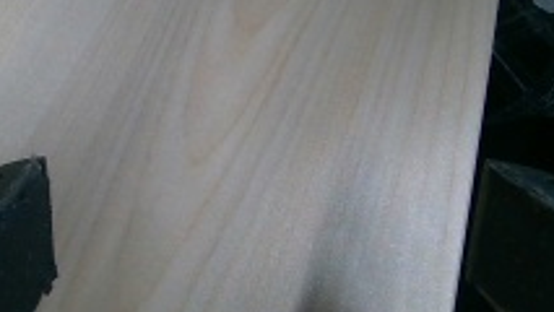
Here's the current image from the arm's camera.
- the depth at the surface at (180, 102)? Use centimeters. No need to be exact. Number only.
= 15
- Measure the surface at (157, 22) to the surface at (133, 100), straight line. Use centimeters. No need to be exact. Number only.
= 3
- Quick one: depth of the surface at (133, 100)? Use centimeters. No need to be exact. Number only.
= 14
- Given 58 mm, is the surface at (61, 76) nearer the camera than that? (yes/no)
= no
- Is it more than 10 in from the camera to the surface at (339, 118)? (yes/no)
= no
